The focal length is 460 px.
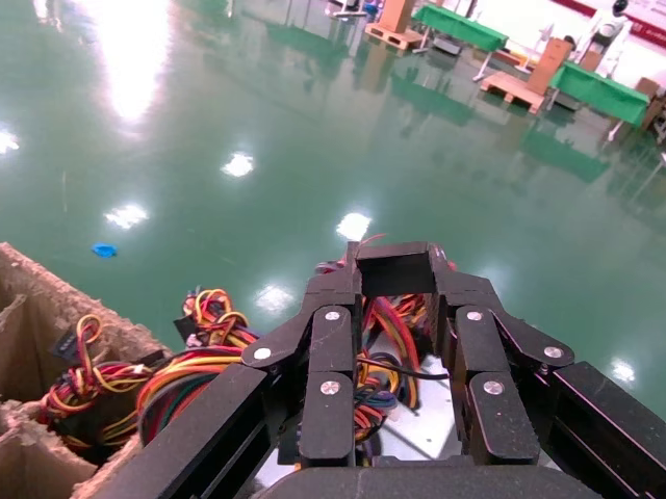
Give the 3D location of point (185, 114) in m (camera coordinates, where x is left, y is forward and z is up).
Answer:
(0.877, 2.787, 0.807)

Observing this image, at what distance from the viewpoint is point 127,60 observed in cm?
322.2

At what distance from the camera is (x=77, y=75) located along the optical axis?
9.290 ft

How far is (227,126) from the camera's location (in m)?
2.82

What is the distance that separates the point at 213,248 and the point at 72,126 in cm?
110.2

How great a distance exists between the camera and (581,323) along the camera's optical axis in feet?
7.00

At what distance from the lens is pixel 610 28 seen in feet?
15.97

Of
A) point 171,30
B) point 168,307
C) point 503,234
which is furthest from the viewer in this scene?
point 171,30

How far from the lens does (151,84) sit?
2998 millimetres

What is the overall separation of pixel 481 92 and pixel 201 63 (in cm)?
311.8

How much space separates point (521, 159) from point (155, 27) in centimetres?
328.3

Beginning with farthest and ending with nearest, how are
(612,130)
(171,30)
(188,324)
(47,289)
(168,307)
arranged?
(612,130) → (171,30) → (168,307) → (47,289) → (188,324)

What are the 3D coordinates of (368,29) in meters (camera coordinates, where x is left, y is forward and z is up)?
(-0.456, 5.666, 2.753)

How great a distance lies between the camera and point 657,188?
4144mm

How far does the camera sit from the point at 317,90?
373.2cm

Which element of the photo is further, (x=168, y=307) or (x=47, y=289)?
(x=168, y=307)

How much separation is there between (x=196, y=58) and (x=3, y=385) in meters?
3.61

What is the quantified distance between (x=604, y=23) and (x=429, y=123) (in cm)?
286.4

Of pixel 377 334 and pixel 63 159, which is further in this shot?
pixel 63 159

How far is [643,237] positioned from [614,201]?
1.731ft

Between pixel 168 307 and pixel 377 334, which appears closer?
pixel 377 334

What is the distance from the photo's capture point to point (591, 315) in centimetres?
221.0

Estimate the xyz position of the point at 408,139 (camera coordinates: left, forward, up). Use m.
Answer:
(-0.576, 3.418, 0.832)
